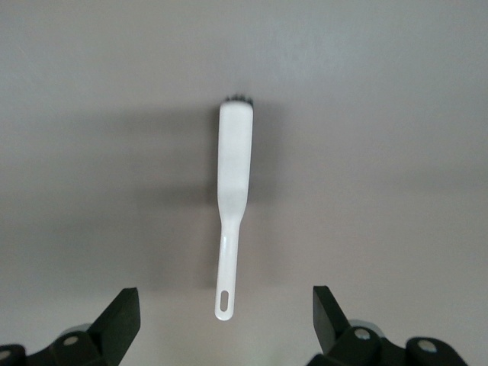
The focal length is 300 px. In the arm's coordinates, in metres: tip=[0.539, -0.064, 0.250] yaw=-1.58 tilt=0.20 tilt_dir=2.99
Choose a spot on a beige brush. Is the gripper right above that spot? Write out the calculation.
Beige brush: at (232, 168)
Going straight down, the gripper lands at: (240, 178)
Offset right in the image ≈ -0.009 m
Offset up in the image ≈ 0.013 m
Image right, in the arm's axes = (cos(yaw), sin(yaw)) = (cos(-1.58), sin(-1.58)) = (-0.009, -1.000)
Image up, in the arm's axes = (-sin(yaw), cos(yaw)) = (1.000, -0.009)
Move = offset right × image right + offset up × image up = -0.009 × (-0.009, -1.000) + 0.013 × (1.000, -0.009) = (0.013, 0.009) m
Target = tip + move = (0.539, -0.064) + (0.013, 0.009) = (0.552, -0.055) m
Length of the move = √(0.013² + 0.009²) = 0.016 m
Lined up (within 0.02 m)? 0.016 < 0.02, so yes
